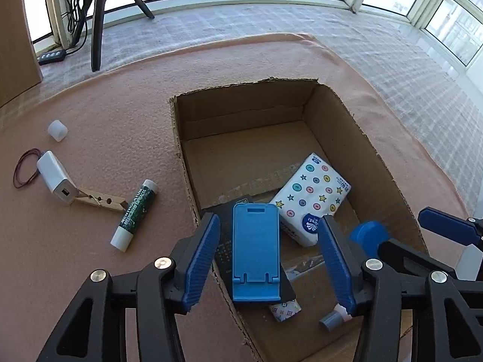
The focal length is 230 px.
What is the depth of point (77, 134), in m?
0.21
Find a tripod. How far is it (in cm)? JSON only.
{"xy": [102, 2], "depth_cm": 22.1}
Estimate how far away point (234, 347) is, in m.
0.14
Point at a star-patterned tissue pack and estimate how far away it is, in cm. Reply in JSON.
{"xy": [311, 197], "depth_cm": 20.1}
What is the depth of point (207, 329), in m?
0.15
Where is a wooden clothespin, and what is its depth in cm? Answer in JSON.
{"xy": [100, 199], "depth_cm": 17.4}
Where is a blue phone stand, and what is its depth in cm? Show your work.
Position in the image: (255, 252)
Edges: (232, 252), (279, 252)
Size in pixels = 279 - 232 = 47 px
Real size ≈ 3.0 cm
Distance = focal length · real size / size in pixels = 230 · 3.0 / 47 = 14.7 cm
